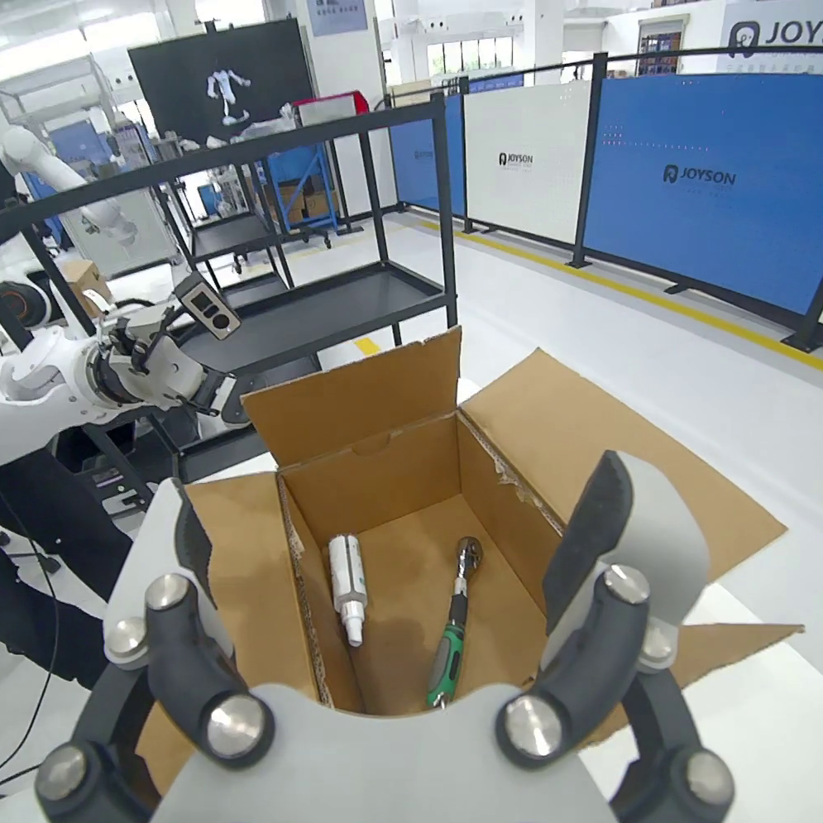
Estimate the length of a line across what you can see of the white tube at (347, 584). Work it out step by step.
Actual size ~ 12.4 cm
Edges: (342, 535), (355, 646)
Size in pixels = sqrt((355 - 342)**2 + (646 - 535)**2) = 112 px
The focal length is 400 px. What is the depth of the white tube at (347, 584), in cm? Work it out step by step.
Distance = focal length * actual size / size in pixels = 400 * 12.4 / 112 = 44.3 cm
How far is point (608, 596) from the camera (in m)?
0.071
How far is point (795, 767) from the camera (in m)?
0.302
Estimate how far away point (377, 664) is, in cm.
41.8
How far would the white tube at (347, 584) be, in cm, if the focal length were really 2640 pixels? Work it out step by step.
Distance = focal length * actual size / size in pixels = 2640 * 12.4 / 112 = 292.3 cm
